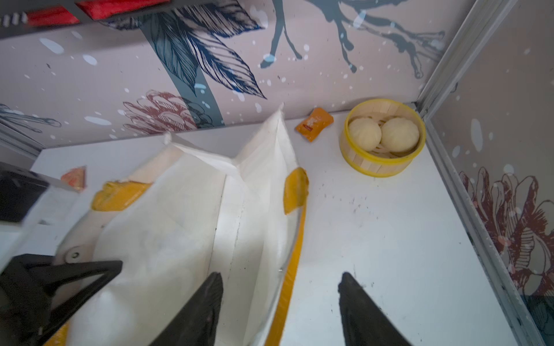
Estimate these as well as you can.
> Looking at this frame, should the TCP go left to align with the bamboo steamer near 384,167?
No.
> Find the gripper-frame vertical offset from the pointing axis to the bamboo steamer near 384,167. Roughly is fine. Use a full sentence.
The up/down move of the end effector in its own frame that lines it up with the bamboo steamer near 384,167 is 0.09 m down.
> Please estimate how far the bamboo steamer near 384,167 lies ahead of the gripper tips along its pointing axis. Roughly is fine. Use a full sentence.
Moving straight along its axis, the tool tip reaches the level of the bamboo steamer near 384,167 after 0.31 m.
